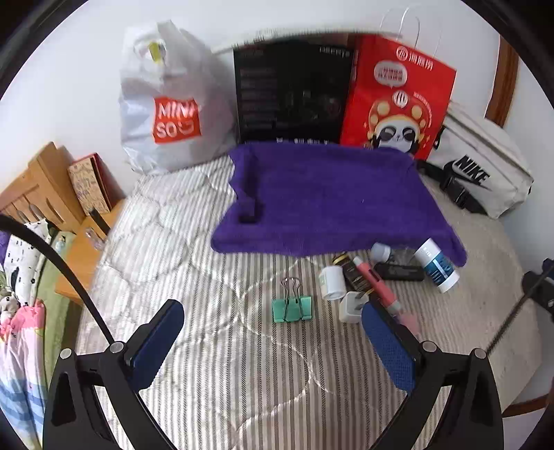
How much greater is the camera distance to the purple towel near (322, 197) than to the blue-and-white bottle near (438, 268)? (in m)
0.103
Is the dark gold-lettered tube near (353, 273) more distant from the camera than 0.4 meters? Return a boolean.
False
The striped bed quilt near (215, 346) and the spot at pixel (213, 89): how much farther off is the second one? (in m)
0.071
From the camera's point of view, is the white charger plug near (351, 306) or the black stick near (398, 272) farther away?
black stick
